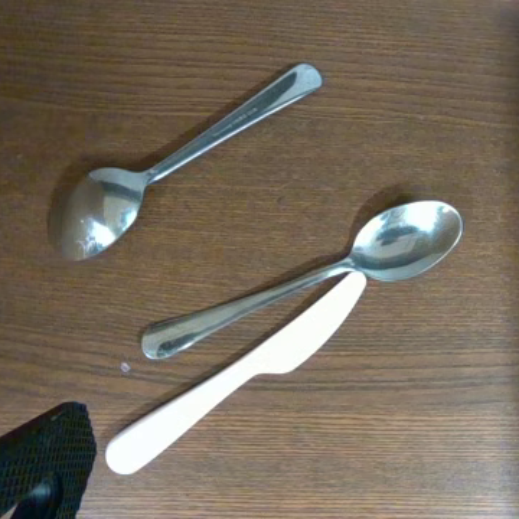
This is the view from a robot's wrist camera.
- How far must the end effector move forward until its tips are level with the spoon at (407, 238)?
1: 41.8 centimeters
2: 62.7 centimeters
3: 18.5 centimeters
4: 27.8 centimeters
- 3
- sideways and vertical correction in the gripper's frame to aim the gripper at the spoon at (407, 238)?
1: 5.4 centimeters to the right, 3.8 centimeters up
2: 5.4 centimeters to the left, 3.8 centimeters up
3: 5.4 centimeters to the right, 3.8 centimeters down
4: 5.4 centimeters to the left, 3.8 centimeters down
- 3
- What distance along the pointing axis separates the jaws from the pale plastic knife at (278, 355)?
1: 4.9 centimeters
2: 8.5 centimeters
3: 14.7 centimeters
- 3
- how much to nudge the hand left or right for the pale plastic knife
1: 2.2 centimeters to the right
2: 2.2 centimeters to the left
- 2
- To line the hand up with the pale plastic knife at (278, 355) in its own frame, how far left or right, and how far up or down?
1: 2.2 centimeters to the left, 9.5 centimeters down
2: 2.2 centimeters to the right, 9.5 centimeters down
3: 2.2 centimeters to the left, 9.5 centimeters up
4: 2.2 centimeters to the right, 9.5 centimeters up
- 1
